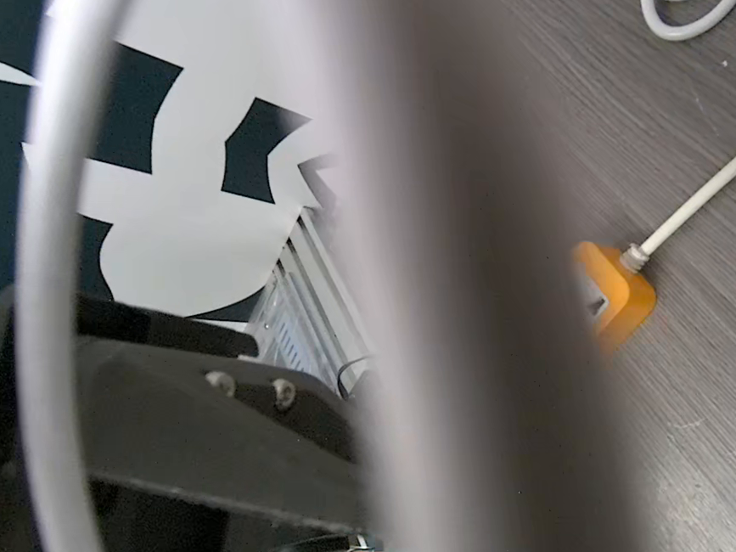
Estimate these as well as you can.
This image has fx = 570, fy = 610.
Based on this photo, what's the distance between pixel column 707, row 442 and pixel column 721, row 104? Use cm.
17.2 centimetres
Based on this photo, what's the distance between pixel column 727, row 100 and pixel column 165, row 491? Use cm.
32.5 centimetres
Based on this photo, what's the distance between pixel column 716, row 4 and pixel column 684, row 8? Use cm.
1.9 centimetres
